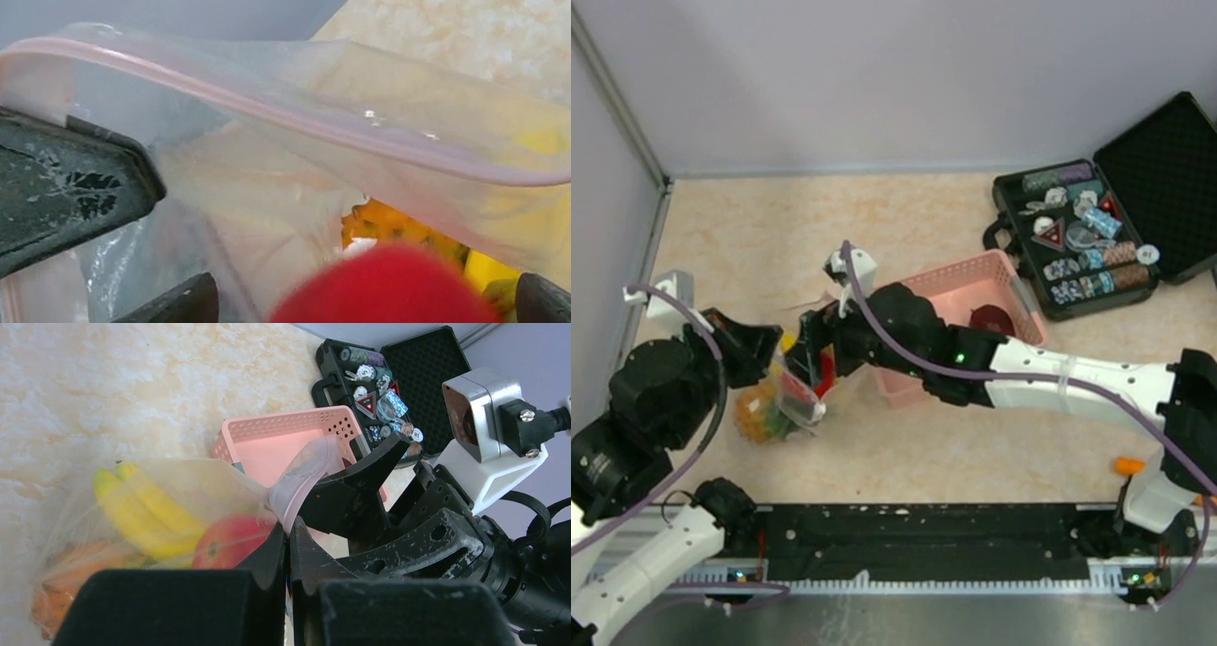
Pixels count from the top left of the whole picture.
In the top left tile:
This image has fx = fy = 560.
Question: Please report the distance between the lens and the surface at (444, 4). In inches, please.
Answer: around 18.6 in

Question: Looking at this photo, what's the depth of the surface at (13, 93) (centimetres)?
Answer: around 10.8 cm

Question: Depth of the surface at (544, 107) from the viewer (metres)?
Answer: around 0.375 m

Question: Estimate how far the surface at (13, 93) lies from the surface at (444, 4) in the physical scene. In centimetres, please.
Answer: around 42.6 cm

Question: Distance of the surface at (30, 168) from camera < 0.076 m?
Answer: no

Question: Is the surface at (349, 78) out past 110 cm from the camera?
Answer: no

